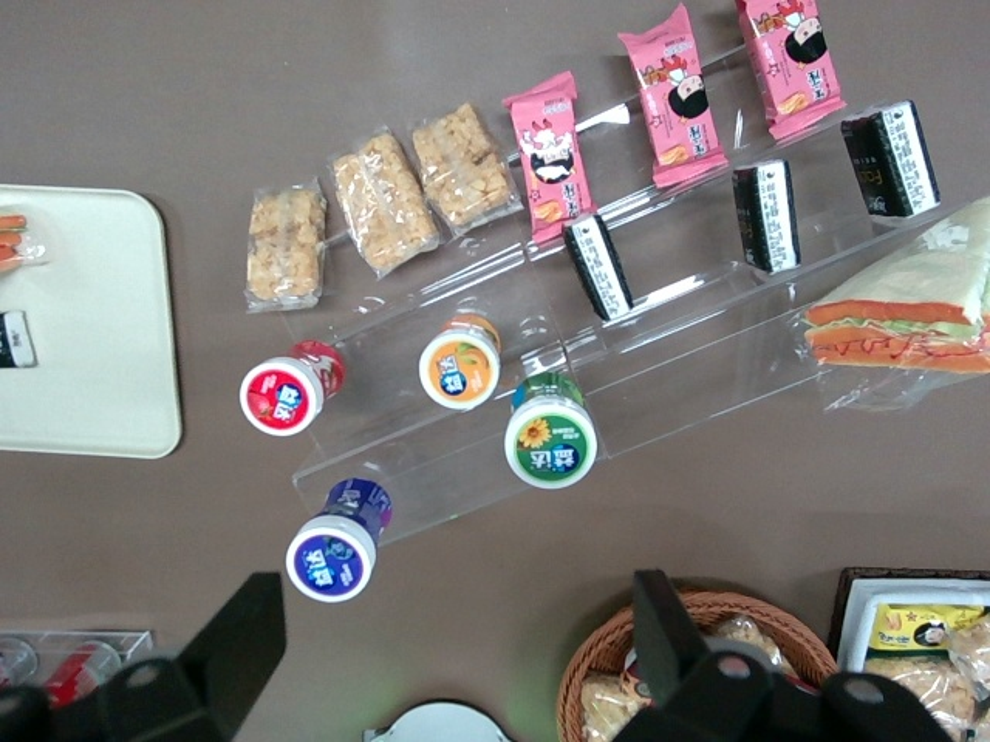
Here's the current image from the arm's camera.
For a 20 mm opening, is the blue canister narrow enough? Format: JSON
Answer: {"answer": false}
How long is the blue canister, as best you can tell? Use millimeters. Format: JSON
Answer: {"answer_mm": 91}
Compute the depth of the blue canister in camera coordinates. Use millimeters. Format: JSON
Answer: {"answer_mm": 377}
